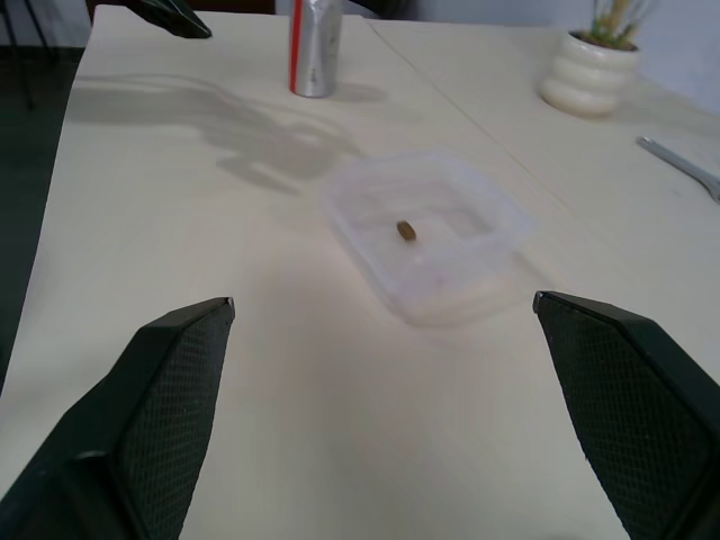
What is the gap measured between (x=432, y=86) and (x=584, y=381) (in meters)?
0.55

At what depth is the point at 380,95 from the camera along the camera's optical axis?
522mm

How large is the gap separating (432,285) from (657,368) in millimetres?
229

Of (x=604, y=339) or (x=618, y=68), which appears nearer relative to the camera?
(x=604, y=339)

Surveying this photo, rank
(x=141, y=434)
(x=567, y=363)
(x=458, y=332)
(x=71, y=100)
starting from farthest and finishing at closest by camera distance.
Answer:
(x=71, y=100) → (x=458, y=332) → (x=567, y=363) → (x=141, y=434)

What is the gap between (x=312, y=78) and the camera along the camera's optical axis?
0.47 meters

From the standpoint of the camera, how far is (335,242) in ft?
1.02

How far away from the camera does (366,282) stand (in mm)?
287

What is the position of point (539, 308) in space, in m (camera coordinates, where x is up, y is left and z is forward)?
(-0.011, -0.044, 0.103)

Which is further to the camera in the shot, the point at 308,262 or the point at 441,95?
the point at 441,95

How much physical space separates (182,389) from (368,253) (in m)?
0.23

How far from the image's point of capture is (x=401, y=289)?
28.7cm

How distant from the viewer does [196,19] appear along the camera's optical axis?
0.955ft

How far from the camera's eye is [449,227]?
1.116 feet

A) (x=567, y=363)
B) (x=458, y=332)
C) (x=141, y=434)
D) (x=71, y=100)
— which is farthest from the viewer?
(x=71, y=100)

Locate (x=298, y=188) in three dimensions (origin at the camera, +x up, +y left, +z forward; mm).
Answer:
(62, 42, 361)

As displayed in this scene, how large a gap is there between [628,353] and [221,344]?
0.254ft

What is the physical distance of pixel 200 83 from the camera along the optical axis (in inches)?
18.69

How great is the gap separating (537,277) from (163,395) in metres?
0.30

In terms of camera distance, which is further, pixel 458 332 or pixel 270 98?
pixel 270 98

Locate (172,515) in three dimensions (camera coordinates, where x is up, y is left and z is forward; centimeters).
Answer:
(-3.9, 2.8, 6.8)

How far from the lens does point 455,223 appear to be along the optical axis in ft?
1.13

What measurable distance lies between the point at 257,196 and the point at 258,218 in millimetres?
30
